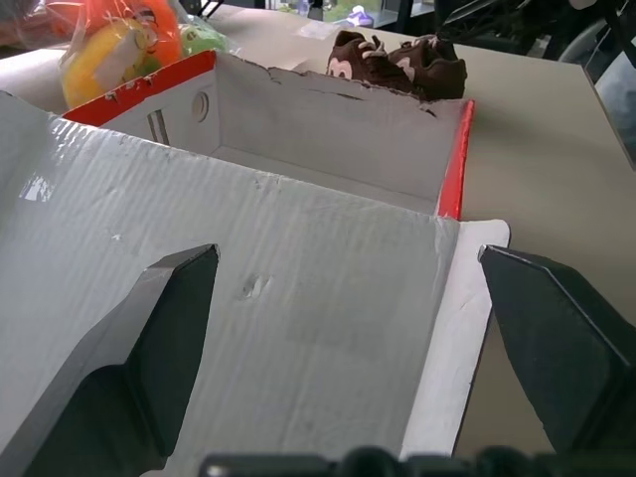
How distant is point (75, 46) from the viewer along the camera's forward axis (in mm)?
305

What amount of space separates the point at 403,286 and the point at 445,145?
0.150 metres

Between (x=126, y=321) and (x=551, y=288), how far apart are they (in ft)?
0.259

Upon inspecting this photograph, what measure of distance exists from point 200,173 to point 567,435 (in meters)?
0.133

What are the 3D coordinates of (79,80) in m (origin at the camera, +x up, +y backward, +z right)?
(0.129, -0.311, -0.192)

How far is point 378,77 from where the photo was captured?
35.3 cm

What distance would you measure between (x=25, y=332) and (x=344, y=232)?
0.379ft

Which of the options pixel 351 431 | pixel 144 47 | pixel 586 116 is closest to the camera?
pixel 351 431

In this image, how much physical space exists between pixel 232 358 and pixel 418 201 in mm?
196

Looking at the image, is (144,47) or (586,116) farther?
(586,116)

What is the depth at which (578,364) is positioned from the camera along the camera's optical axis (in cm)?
6.7

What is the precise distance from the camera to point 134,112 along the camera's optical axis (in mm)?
202

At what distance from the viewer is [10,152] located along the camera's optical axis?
0.497 ft

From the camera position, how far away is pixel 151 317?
6.7 centimetres

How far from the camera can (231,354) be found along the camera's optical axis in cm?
12.5

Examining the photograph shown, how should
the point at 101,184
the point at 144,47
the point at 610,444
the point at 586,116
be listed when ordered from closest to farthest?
the point at 610,444 → the point at 101,184 → the point at 144,47 → the point at 586,116

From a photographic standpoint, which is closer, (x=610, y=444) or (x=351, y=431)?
(x=610, y=444)

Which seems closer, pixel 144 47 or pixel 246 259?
pixel 246 259

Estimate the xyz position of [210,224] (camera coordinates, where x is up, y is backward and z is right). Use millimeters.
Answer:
(6, -141, -39)

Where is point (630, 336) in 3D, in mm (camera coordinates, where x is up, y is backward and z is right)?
(-16, -64, 51)

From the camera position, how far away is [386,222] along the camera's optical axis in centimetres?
13.9

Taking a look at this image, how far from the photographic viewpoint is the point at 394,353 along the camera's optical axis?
123mm

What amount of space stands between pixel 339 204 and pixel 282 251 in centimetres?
2.7
